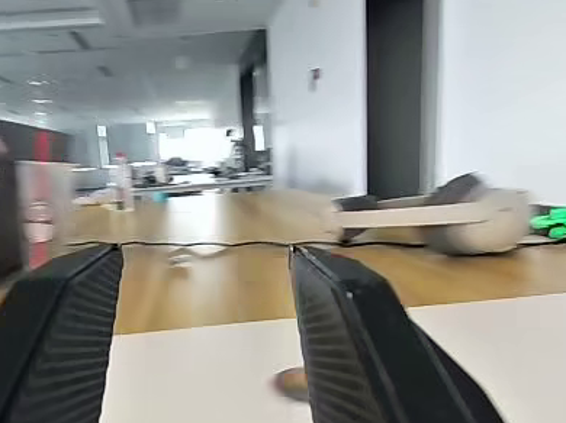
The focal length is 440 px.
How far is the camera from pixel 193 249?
74.1 cm

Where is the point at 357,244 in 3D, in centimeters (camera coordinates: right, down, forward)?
(12.0, 5.4, 74.4)

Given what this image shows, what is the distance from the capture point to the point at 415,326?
0.219 ft

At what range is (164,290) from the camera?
1.696ft

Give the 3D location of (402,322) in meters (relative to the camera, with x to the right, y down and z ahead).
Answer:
(0.017, 0.016, 0.067)

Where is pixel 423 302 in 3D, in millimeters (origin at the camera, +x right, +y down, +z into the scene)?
(137, 91, 458)

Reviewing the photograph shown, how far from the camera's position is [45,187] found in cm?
57.4

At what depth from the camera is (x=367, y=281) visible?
0.242 feet

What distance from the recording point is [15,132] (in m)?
0.543

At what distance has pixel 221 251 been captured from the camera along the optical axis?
720 mm

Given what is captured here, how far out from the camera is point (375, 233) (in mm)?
784

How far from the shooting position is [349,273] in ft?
0.252
